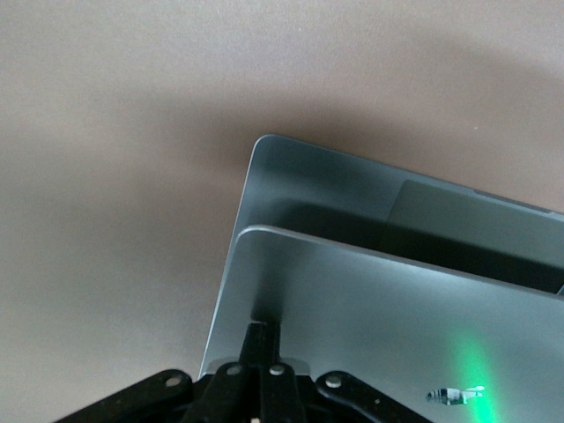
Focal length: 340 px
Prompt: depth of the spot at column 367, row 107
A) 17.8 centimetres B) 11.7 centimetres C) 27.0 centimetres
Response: A) 17.8 centimetres

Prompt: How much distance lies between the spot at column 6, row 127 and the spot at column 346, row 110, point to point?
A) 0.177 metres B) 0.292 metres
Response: A) 0.177 metres

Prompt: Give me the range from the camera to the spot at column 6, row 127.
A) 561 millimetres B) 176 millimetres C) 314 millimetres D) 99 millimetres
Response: B) 176 millimetres

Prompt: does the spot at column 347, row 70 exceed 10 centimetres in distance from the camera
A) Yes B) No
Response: A) Yes

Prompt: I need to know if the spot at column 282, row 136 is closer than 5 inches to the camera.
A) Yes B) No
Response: B) No

